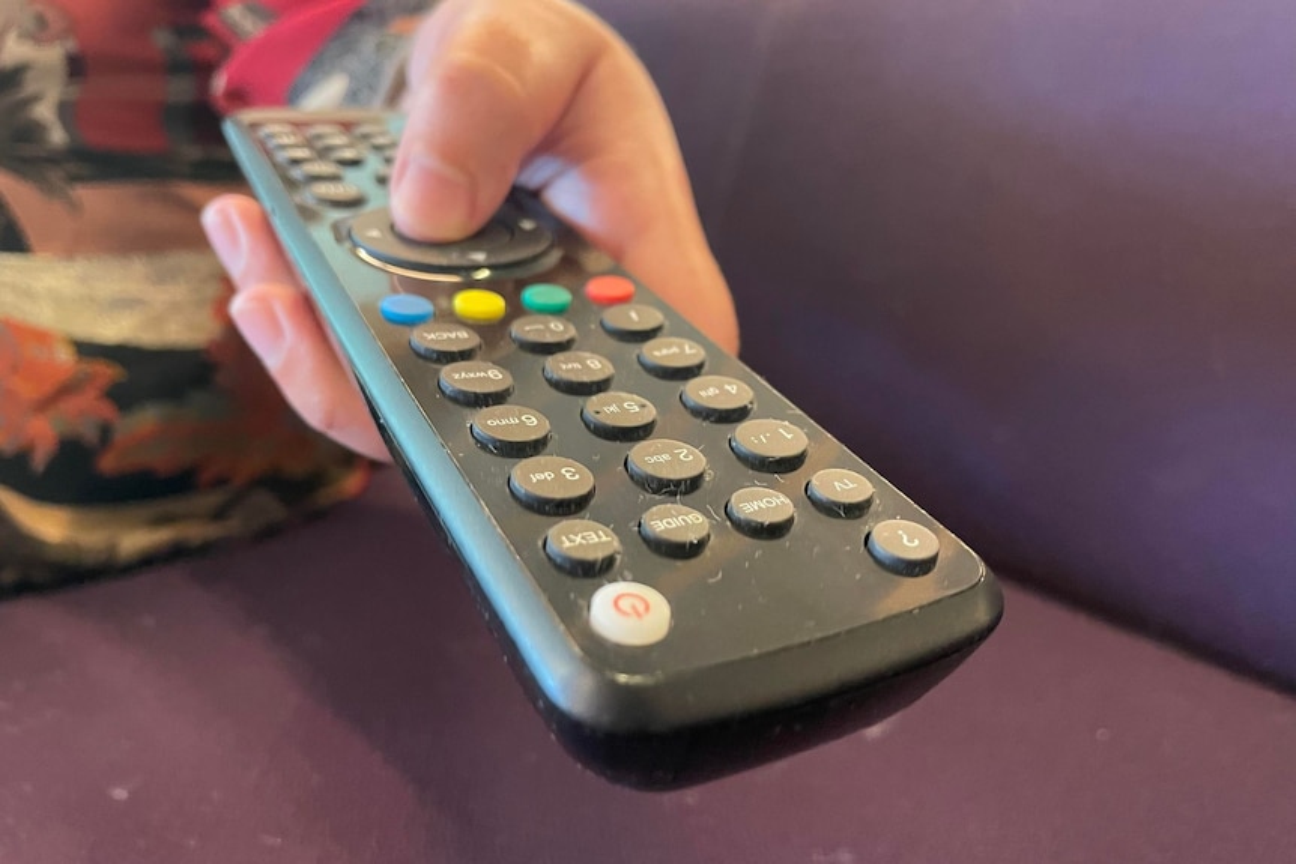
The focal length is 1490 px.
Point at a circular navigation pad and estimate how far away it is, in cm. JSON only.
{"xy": [454, 254], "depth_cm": 24.6}
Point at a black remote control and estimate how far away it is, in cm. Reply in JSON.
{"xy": [617, 483], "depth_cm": 18.8}
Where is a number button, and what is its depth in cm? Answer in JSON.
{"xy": [552, 484], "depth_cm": 18.3}
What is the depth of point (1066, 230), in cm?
25.2
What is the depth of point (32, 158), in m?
0.249
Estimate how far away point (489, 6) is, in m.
0.265
